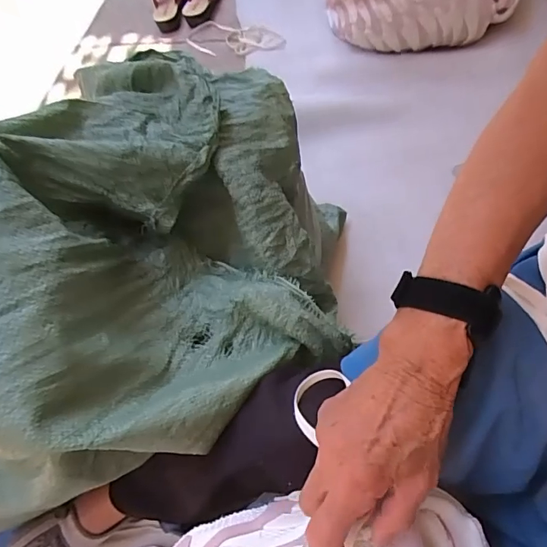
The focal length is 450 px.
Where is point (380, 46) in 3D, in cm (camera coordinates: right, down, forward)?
(26.1, -54.5, 107.6)

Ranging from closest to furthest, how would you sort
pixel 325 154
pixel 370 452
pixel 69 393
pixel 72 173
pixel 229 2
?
pixel 370 452 → pixel 69 393 → pixel 72 173 → pixel 325 154 → pixel 229 2

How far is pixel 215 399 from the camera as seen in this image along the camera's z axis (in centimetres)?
38.5

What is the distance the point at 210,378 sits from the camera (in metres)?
0.42

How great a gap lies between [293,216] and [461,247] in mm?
298

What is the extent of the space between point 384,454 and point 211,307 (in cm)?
28.8

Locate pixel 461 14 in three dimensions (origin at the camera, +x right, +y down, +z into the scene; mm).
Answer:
(424, -578, 982)

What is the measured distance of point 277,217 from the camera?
0.52 meters

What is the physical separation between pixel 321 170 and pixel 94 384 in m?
0.62

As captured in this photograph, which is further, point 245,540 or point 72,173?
point 72,173

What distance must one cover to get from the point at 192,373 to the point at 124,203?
189 mm

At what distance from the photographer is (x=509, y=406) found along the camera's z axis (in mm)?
284

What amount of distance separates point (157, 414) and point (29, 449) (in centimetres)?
8.4

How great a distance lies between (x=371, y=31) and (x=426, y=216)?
0.47m

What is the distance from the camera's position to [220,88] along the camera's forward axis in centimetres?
60.0

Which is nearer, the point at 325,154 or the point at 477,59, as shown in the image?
the point at 325,154

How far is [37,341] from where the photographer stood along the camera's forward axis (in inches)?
13.72

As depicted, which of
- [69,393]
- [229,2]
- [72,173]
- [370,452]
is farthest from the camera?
[229,2]

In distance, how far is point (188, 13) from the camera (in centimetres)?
132.3

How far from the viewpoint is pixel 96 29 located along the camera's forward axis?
1.47 metres

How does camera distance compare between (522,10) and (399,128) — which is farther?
(522,10)

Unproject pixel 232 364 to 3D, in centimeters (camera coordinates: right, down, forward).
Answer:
(-3.9, 9.2, 45.4)

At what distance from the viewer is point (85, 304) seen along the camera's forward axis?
15.88 inches
